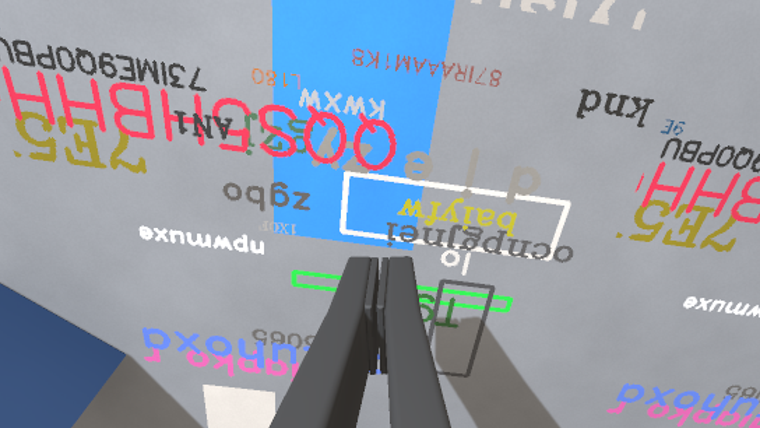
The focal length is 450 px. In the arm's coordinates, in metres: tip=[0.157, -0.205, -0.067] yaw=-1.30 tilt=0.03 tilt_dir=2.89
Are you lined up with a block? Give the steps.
Block: pixel (25, 381)
Where the gripper would land: (388, 232)
Gap right in the image ≈ -0.128 m
Gap up in the image ≈ -0.045 m
Image right, in the arm's axes = (cos(yaw), sin(yaw)) = (cos(-1.30), sin(-1.30)) = (0.267, -0.964)
Image up, in the arm's axes = (-sin(yaw), cos(yaw)) = (0.964, 0.267)
Move = gap right × image right + gap up × image up = -0.128 × (0.267, -0.964) + (-0.045) × (0.964, 0.267) = (-0.078, 0.111) m
Target = tip + move = (0.157, -0.205) + (-0.078, 0.111) = (0.079, -0.094) m
Length of the move = √((-0.078)² + 0.111²) = 0.136 m
Lined up (within 0.02 m)? 0.136 ≥ 0.02, so no
